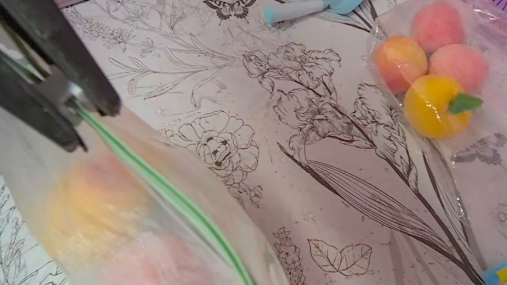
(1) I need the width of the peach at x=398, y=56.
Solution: 2.3in.
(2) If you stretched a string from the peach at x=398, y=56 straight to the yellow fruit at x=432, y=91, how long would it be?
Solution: 2.4in.
